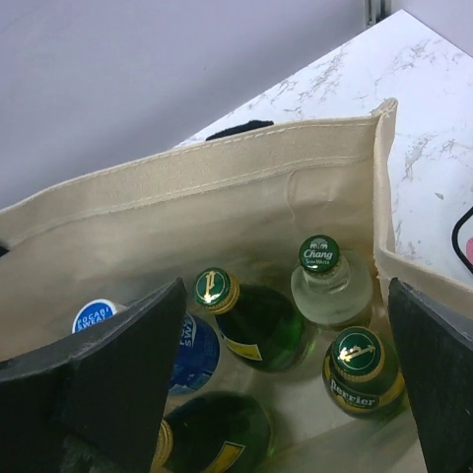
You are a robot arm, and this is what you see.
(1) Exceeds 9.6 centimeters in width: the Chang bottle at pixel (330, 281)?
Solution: No.
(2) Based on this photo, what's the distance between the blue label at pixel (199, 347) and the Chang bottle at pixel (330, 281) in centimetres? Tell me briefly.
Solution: approx 10.6 centimeters
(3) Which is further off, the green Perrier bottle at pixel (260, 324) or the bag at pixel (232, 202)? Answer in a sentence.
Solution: It would be the green Perrier bottle.
